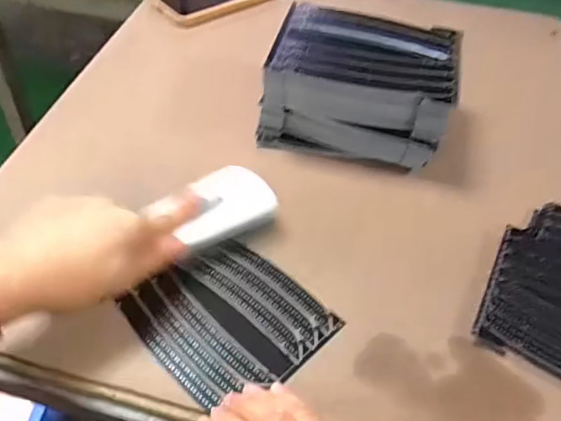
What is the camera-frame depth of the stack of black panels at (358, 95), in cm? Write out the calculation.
Edges: (263, 69), (457, 100)
Real size across the view ≈ 18.6 cm
Size in the image = √((457 − 263)² + (100 − 69)²) = 196 px
Focal length ≈ 530 px
Distance = focal length × real size / size in the image = 530 × 18.6 / 196 = 50.3 cm
